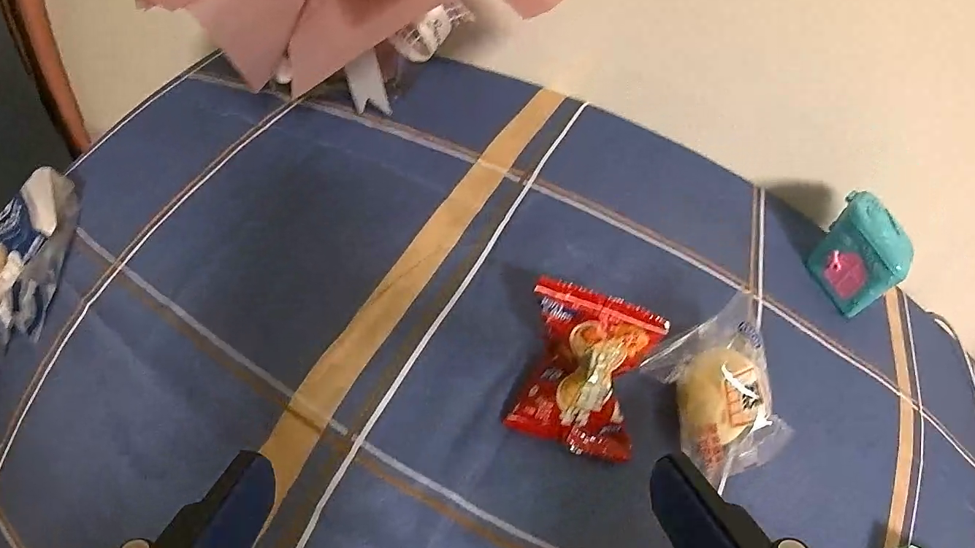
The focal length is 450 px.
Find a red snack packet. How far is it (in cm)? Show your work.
Pixel: (597, 335)
Edges: (561, 441), (605, 295)
Span in pixels = √((605 - 561)² + (441 - 295)²) = 152 px
Physical span ≈ 8.0 cm
Depth = focal length · physical span / span in pixels = 450 · 8.0 / 152 = 23.7 cm
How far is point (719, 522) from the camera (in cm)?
7.4
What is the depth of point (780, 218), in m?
0.35
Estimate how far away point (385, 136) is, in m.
0.35
